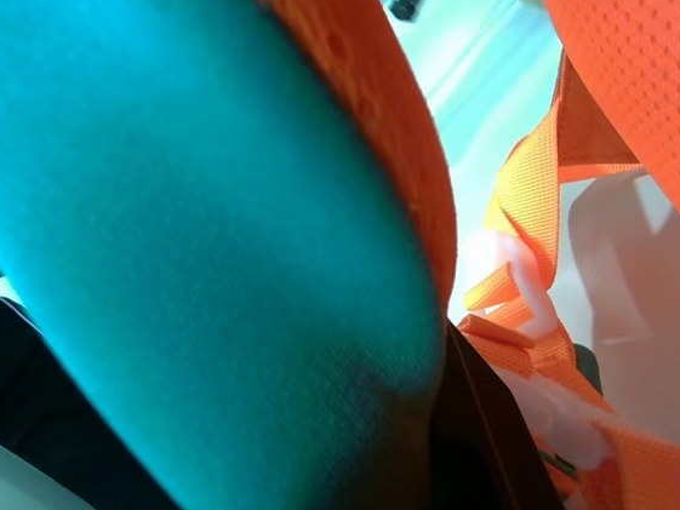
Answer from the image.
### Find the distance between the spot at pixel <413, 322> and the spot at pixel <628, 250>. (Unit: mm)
178 millimeters

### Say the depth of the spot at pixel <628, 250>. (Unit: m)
0.201 meters

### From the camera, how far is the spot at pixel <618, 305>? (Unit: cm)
19.5 centimeters

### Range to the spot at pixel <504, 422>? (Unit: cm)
6.6 centimeters

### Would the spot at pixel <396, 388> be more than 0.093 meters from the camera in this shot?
no

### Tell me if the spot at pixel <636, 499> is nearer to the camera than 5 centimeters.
no

